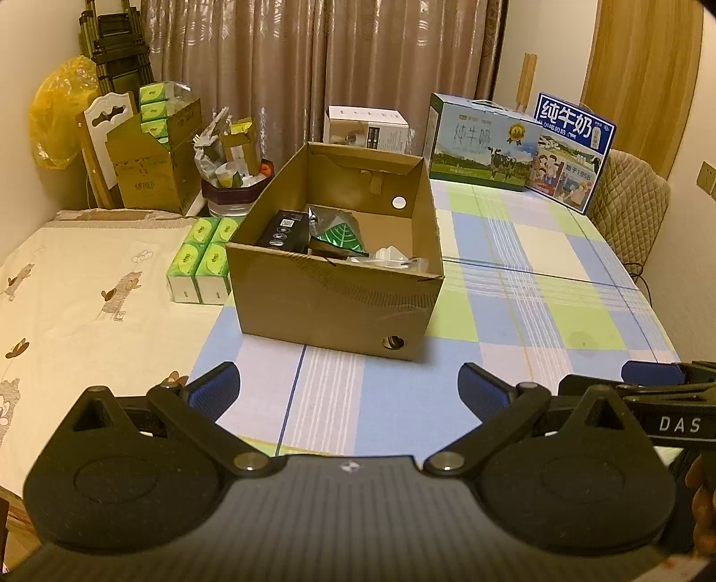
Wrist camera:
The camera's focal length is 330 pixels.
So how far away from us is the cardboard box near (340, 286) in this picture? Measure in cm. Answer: It's 31.7 cm away.
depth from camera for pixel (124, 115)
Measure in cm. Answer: About 108.2 cm from the camera.
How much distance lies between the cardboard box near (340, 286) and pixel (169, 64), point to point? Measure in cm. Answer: I get 188.5 cm.
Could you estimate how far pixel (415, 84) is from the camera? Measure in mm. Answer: Depth: 1422 mm.
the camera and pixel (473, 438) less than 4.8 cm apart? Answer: nope
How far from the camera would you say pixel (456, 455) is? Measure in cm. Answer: The camera is 6.0 cm from pixel (456, 455).
